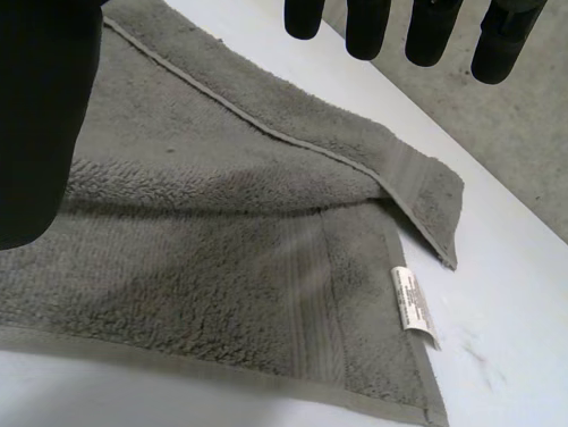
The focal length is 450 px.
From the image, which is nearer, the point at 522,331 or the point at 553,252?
the point at 522,331

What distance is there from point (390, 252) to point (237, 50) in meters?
0.247

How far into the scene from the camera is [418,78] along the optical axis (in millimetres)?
650

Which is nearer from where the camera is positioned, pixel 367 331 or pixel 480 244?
pixel 367 331

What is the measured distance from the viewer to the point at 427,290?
321mm

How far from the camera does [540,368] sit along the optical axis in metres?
0.330

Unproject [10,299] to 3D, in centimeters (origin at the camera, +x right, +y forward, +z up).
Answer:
(-10.0, 16.2, -3.1)

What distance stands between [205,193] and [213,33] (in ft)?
0.817

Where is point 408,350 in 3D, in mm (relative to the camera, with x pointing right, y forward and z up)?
(73, 262, -80)

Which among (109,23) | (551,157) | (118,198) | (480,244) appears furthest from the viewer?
(551,157)

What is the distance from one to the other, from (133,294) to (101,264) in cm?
1.9

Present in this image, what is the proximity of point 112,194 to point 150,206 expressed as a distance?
20 millimetres

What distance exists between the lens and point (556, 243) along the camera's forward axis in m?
0.572

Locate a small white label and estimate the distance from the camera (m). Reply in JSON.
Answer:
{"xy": [413, 304], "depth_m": 0.286}

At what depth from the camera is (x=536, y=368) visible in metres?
0.328

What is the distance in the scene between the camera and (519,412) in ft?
0.921

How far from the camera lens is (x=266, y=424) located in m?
0.185

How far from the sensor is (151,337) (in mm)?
182
